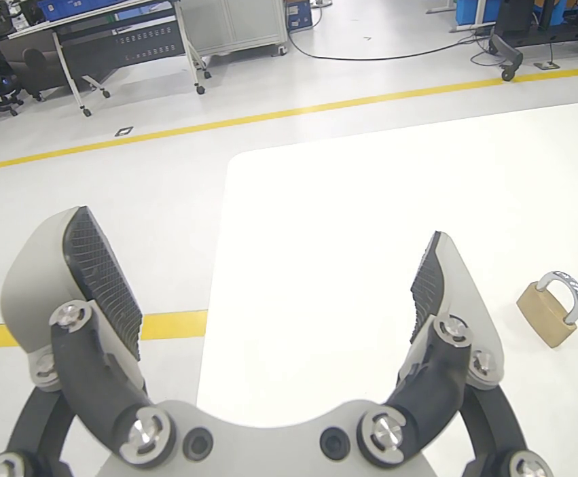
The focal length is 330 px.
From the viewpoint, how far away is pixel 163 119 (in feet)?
8.022

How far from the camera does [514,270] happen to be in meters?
0.319

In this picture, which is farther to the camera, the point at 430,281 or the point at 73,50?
the point at 73,50

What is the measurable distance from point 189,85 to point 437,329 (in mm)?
3230

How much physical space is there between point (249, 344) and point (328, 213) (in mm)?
185

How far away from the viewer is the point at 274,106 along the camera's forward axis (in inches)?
90.59

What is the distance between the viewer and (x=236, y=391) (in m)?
0.285

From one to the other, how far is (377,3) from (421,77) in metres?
2.211

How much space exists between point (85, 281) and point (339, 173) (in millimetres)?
400

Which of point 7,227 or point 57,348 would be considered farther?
point 7,227

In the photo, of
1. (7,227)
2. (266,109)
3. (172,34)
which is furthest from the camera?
(172,34)

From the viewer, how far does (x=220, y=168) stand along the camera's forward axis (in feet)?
6.060

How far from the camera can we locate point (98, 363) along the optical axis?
0.072 meters

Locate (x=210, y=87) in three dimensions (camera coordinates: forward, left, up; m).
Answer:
(2.711, 0.676, 1.311)

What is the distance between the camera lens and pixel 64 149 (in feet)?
7.836

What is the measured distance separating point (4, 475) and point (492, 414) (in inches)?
4.31

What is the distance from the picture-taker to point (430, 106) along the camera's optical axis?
1987 millimetres

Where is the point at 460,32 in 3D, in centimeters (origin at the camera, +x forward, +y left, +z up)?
(272.5, -150.3, 180.0)

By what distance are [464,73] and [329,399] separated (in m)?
2.603

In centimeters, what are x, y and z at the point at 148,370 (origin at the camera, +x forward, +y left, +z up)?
(106.8, 46.5, -43.8)

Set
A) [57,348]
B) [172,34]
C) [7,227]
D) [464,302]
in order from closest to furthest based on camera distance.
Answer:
[57,348]
[464,302]
[7,227]
[172,34]

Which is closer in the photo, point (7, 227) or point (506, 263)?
point (506, 263)

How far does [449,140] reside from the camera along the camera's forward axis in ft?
1.529
